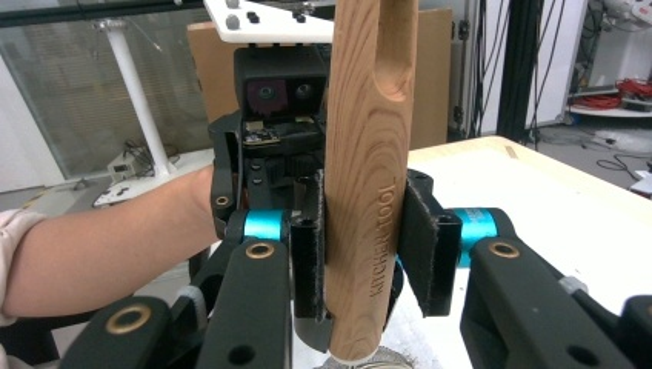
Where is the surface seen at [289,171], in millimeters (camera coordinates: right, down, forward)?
(-20, -7, 184)

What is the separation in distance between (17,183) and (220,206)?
9.802 ft

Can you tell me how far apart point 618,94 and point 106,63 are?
3.417 m

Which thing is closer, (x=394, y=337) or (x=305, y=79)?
(x=305, y=79)

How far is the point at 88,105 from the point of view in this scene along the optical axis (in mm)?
2097

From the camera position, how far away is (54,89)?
2032mm

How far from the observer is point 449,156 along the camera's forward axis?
0.623 metres

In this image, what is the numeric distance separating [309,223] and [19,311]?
36.2cm

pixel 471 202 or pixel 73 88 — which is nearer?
pixel 471 202

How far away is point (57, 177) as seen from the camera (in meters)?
2.305

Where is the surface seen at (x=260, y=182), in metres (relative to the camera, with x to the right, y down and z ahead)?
(-0.031, -0.001, 0.161)

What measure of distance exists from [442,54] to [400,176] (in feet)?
6.587

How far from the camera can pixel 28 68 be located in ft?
6.453

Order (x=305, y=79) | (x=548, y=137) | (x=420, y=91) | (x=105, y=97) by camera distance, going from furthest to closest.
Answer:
(x=548, y=137), (x=105, y=97), (x=420, y=91), (x=305, y=79)

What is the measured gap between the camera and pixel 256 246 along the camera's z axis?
6.9 cm

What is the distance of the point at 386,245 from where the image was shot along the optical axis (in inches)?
3.62

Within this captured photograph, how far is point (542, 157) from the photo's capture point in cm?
60.8

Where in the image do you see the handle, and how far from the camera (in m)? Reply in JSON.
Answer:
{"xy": [369, 152], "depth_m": 0.082}
